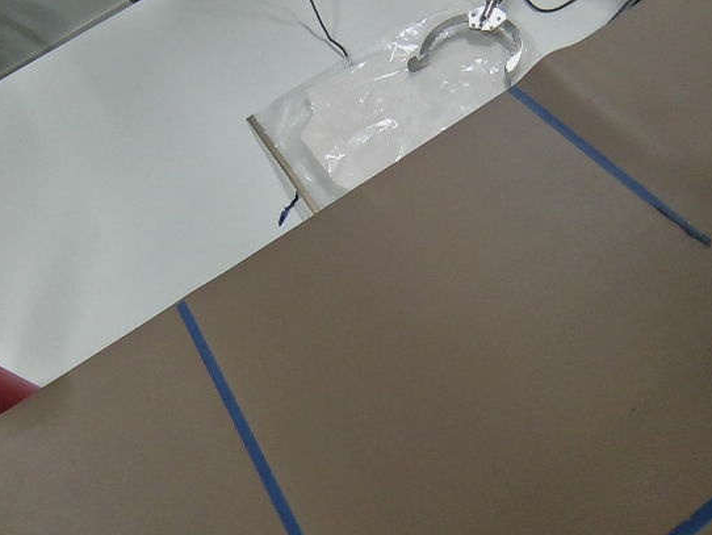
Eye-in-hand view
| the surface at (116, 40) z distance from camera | 40.3 inches |
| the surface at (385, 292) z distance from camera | 21.7 inches |
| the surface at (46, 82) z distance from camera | 39.6 inches |
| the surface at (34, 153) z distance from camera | 36.2 inches |
